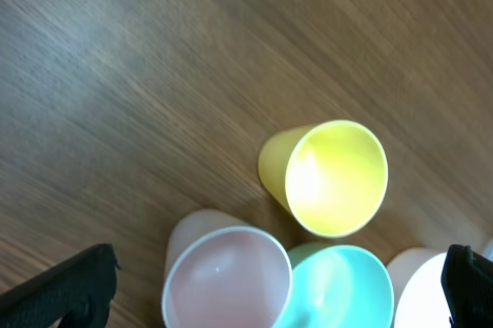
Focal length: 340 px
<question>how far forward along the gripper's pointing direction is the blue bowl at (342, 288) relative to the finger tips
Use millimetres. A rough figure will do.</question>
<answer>Estimated 159 mm.</answer>
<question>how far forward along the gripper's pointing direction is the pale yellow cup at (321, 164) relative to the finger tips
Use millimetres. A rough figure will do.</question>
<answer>Estimated 181 mm.</answer>
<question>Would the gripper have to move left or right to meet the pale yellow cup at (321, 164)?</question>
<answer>Pretty sure it's right.</answer>
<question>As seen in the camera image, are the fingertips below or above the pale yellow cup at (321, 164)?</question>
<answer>In the camera image, the fingertips are below the pale yellow cup at (321, 164).</answer>
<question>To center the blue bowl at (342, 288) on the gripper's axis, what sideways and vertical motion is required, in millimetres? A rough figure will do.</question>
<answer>58 mm to the right and 197 mm down.</answer>
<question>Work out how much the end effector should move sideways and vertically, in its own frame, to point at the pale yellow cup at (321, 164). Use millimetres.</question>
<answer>You'd move 34 mm to the right and 73 mm down.</answer>
